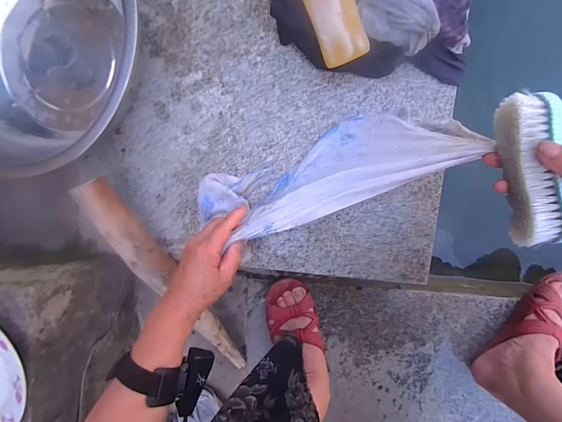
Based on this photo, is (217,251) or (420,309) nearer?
(217,251)

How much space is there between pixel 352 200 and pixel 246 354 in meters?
0.40

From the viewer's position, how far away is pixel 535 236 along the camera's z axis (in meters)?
0.29

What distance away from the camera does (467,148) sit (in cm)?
35.0

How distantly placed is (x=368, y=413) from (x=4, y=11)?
0.98 m

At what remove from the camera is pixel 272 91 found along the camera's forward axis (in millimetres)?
452

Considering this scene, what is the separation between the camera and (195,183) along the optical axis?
1.585ft

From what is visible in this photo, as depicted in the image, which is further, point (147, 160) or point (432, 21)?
point (147, 160)

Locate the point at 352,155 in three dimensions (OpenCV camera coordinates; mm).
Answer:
(107, -83, 432)

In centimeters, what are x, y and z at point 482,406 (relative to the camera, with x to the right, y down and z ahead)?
(40.5, 39.1, 58.2)

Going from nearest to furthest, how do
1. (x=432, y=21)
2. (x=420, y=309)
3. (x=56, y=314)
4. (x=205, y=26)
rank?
(x=432, y=21)
(x=56, y=314)
(x=205, y=26)
(x=420, y=309)

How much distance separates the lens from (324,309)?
0.57m

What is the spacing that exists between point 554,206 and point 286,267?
13.48 inches

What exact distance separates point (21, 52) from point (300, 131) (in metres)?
0.48

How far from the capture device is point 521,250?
667mm

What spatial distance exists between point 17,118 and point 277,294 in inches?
21.01

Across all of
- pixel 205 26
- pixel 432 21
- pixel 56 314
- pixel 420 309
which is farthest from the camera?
pixel 420 309

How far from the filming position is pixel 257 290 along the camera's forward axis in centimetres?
57.1

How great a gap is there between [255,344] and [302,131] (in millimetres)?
424

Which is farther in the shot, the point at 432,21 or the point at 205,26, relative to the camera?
the point at 205,26

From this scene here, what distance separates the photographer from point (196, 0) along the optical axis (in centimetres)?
44.5

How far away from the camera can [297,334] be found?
20.34 inches

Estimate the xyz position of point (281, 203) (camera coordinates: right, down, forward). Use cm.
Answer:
(0.0, -1.1, 41.2)
